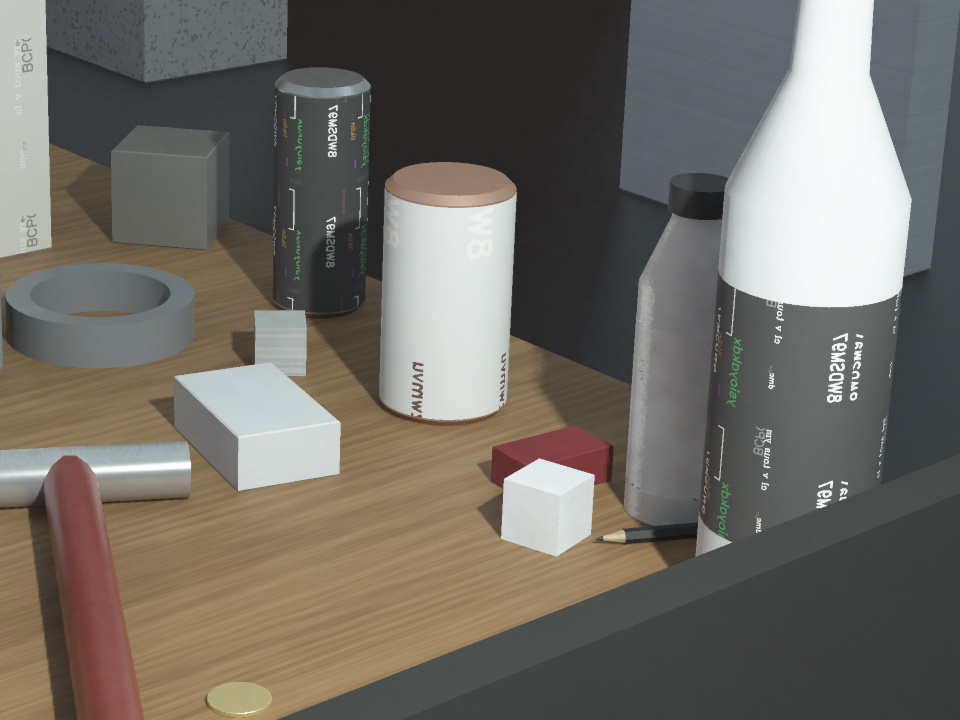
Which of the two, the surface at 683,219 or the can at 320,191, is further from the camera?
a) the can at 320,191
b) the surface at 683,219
a
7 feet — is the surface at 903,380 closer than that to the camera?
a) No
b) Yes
a
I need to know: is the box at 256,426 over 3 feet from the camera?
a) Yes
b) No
a
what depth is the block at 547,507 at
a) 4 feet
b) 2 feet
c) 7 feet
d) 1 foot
a
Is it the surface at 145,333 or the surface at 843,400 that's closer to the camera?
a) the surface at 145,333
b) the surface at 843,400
b
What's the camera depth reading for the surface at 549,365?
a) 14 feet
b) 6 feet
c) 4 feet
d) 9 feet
c
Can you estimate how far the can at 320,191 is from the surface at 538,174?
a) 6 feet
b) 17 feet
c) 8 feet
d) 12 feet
c
